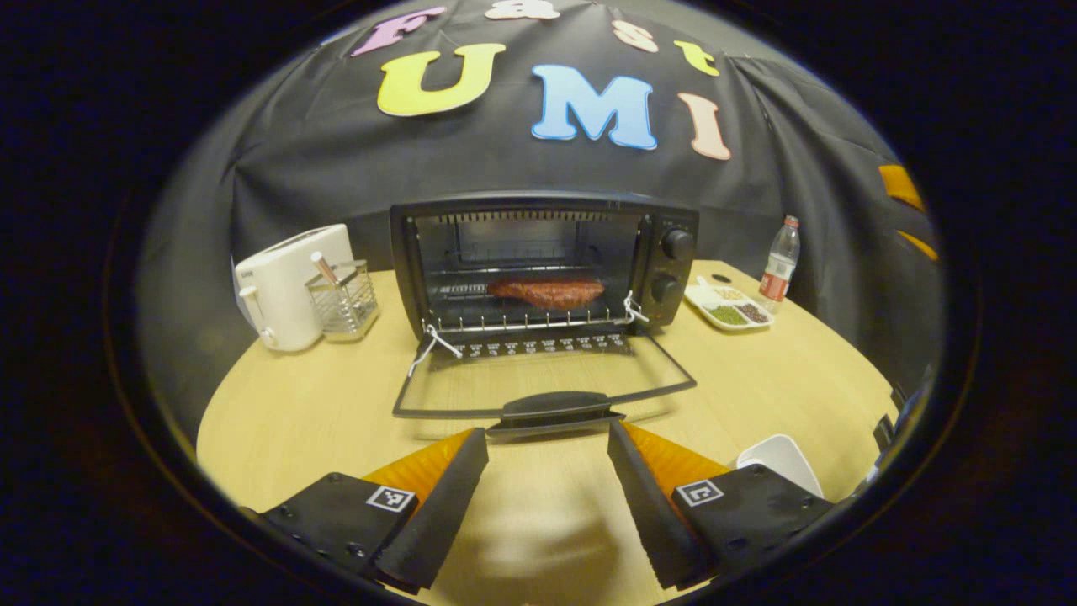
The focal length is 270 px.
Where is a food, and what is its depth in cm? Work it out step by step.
Pixel: (547, 291)
Opposite edges: (492, 295), (602, 293)
Apparent span = √((602 − 492)² + (295 − 293)²) = 110 px
Real span ≈ 13.4 cm
Depth = focal length × real span ÷ apparent span = 270 × 13.4 ÷ 110 = 32.9 cm
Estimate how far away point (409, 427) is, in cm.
22.1
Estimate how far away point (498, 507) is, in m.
0.15
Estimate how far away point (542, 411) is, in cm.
20.4
